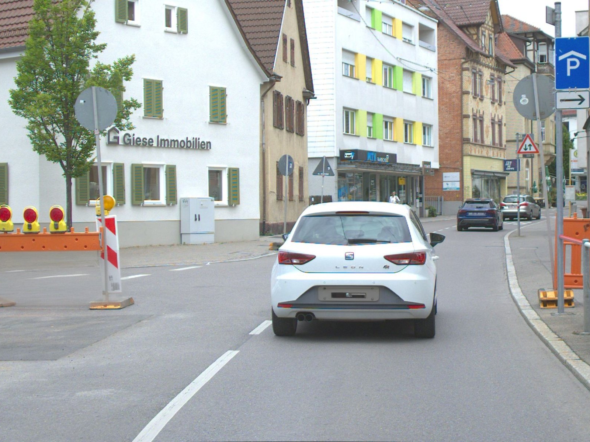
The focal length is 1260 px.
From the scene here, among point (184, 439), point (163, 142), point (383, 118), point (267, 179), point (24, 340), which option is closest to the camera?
point (184, 439)

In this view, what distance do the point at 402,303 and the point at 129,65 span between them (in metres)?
24.8

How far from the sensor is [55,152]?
1229 inches

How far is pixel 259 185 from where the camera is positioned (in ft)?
134

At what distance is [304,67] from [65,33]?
2166cm

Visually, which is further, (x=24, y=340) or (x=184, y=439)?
(x=24, y=340)

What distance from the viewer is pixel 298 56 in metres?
50.0

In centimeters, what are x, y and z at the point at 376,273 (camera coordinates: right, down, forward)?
(80, 51, 1242)

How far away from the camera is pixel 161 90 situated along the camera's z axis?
36940 mm

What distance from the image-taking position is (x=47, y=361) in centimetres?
1161

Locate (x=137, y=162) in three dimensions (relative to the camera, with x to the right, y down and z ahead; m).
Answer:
(-4.50, -1.67, 36.20)

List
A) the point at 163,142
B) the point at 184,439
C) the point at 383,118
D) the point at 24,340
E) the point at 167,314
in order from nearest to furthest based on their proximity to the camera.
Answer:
the point at 184,439, the point at 24,340, the point at 167,314, the point at 163,142, the point at 383,118

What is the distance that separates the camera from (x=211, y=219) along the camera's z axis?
125ft

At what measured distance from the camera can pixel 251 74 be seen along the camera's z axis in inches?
1586

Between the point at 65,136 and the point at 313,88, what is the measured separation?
939 inches

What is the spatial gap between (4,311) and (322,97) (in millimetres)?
38115

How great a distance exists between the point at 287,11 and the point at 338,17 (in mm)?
16084

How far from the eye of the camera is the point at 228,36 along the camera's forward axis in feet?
130

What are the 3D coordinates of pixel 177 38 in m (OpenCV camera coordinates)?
(-3.49, -5.38, 37.54)

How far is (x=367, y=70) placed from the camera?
2652 inches

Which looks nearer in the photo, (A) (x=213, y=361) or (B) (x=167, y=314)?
(A) (x=213, y=361)

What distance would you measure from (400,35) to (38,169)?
4131 centimetres

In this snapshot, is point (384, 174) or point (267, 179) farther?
point (384, 174)
